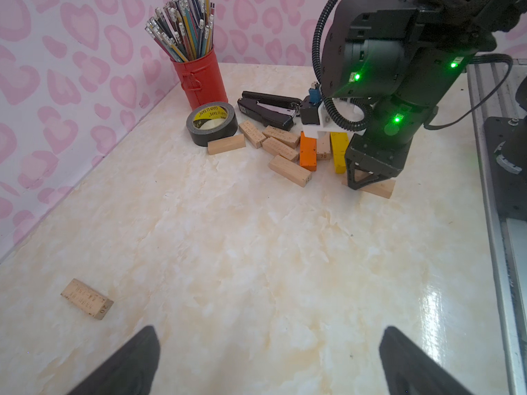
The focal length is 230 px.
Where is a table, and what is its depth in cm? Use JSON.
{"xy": [232, 251], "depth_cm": 34.2}
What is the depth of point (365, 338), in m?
0.26
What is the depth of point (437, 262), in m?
0.29
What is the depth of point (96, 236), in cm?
39.4
